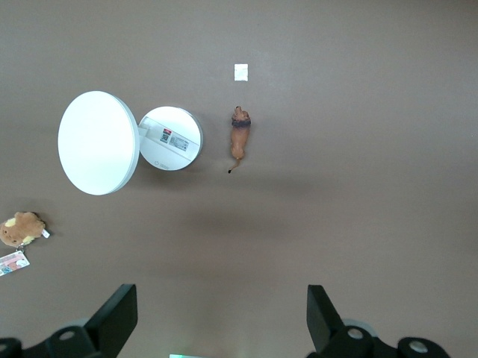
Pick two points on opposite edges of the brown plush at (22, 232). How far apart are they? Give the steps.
Real size ~ 5.7 cm
Opposite edges: (13, 218), (30, 242)
Size in pixels = sqrt((30 - 13)**2 + (242 - 218)**2) = 29 px
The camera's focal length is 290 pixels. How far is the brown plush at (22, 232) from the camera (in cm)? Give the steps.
Distance from the camera = focal length * real size / size in pixels = 290 * 5.7 / 29 = 57.0 cm
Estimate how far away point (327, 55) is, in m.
0.527
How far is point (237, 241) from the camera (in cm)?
60.8
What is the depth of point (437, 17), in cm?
51.2
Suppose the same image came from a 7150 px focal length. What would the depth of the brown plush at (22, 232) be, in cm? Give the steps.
Distance from the camera = focal length * real size / size in pixels = 7150 * 5.7 / 29 = 1405.3 cm
